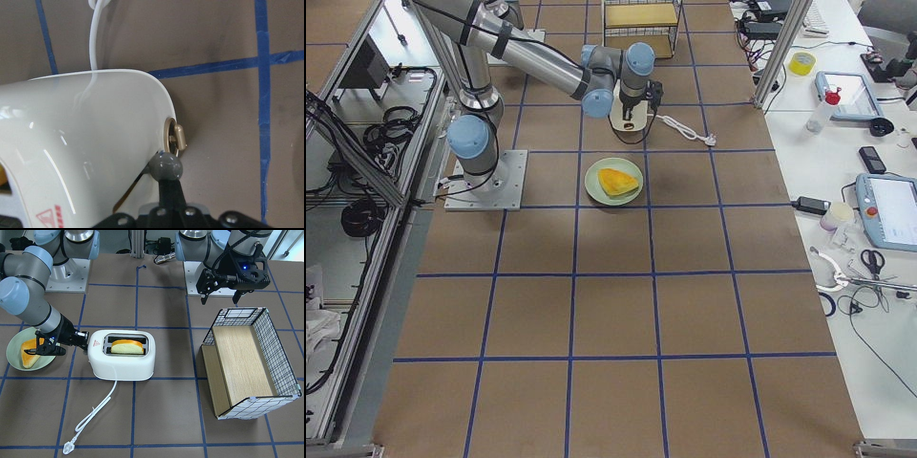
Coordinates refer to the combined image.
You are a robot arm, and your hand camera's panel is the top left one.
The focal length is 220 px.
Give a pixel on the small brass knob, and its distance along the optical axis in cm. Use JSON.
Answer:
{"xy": [174, 138], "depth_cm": 21.4}

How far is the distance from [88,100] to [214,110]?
0.139 m

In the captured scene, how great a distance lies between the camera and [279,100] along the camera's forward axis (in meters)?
0.210

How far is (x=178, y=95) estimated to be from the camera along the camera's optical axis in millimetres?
240

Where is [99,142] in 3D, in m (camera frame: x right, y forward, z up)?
(-0.032, 0.128, -0.018)

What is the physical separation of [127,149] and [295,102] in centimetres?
16.5

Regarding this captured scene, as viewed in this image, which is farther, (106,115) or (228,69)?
(228,69)

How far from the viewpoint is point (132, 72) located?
233 mm

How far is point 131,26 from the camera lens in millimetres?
236

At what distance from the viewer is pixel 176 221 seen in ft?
0.363

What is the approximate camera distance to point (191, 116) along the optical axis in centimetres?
24.2

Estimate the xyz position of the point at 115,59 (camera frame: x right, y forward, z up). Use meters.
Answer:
(-0.045, 0.252, 0.060)

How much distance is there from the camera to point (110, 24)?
242mm

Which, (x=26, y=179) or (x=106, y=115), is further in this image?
(x=106, y=115)

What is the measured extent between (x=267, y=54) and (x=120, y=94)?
0.141 metres

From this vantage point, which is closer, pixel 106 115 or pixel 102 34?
pixel 106 115

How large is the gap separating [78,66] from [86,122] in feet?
0.539

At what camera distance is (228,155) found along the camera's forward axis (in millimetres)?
240
